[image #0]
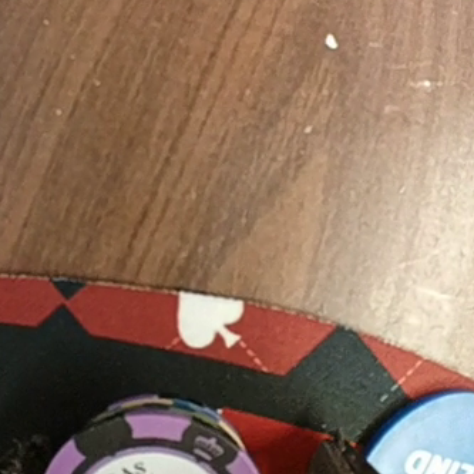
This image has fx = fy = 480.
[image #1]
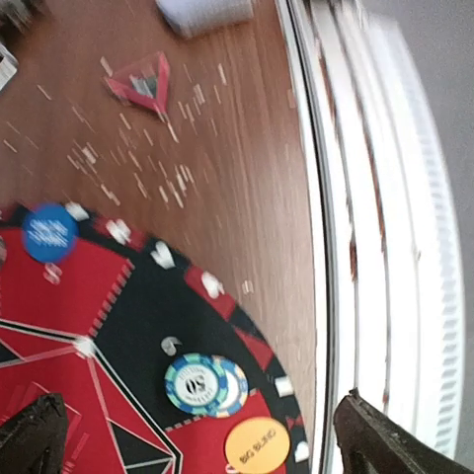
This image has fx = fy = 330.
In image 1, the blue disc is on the left.
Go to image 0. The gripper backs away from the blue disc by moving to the left.
